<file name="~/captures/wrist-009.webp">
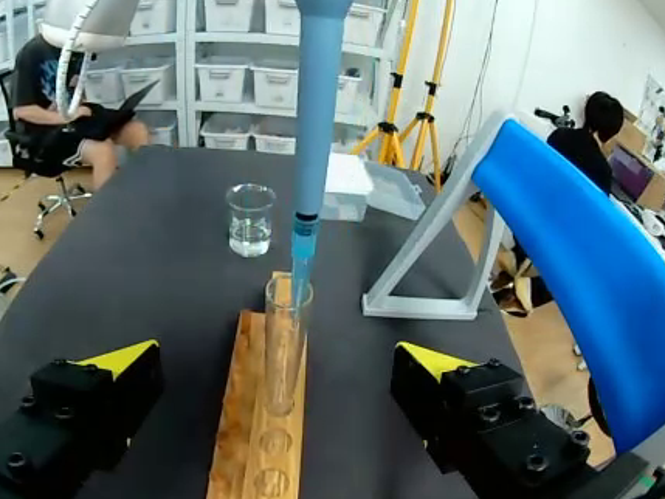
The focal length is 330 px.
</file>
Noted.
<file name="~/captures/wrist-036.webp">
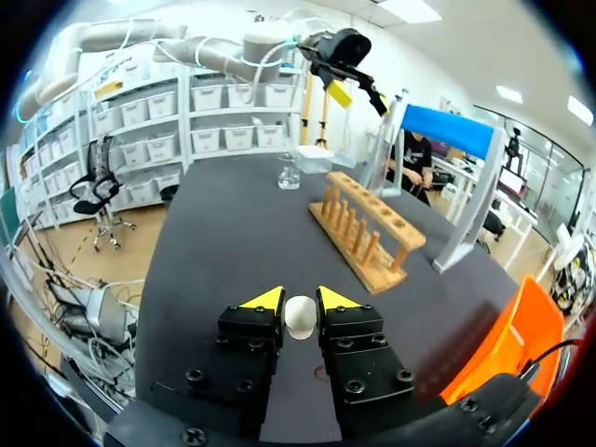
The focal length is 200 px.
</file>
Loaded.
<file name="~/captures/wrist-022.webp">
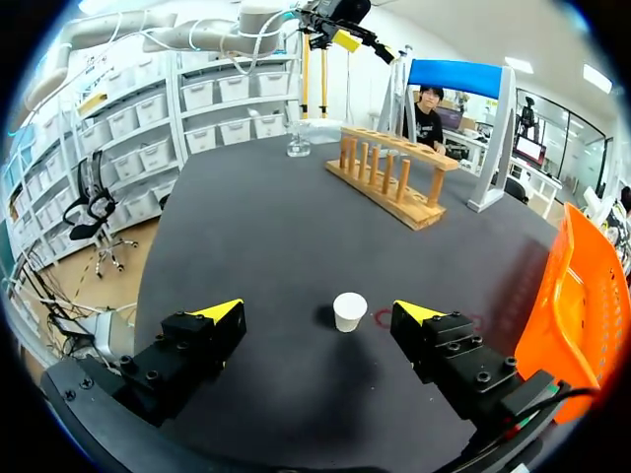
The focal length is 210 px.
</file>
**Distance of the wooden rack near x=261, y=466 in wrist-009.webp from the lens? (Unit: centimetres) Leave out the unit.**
18

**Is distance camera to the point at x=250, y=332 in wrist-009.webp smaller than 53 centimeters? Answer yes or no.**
yes

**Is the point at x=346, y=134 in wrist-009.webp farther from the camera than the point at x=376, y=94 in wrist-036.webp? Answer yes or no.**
yes

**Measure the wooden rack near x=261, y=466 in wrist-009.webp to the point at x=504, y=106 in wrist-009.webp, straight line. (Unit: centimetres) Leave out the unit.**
287

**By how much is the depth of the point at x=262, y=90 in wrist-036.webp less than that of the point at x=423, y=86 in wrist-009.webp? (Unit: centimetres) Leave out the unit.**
49

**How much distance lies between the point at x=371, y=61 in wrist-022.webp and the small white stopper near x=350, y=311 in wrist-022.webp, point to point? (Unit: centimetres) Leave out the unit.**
325

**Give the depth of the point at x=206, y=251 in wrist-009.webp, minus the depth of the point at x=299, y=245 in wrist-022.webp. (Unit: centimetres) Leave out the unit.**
22

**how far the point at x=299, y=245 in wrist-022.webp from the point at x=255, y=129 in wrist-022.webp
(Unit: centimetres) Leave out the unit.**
186

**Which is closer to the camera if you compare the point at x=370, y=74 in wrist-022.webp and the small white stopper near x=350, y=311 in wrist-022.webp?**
small white stopper near x=350, y=311 in wrist-022.webp

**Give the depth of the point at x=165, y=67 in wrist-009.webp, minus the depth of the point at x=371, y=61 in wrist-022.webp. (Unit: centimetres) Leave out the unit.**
-73

